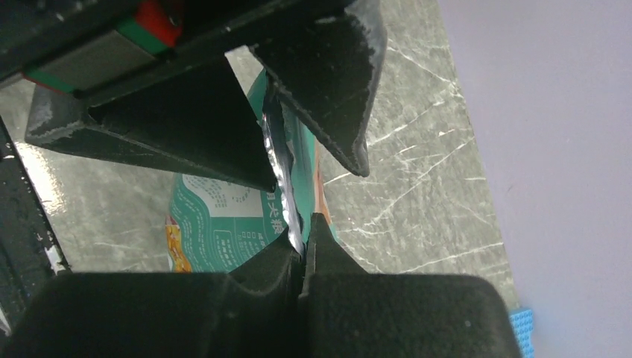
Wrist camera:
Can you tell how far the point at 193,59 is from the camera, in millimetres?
63
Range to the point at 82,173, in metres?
0.372
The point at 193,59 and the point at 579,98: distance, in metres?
0.625
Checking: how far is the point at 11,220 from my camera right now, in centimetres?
34.2
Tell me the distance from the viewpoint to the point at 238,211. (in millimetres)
200
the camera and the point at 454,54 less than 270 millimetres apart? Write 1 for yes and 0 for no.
0
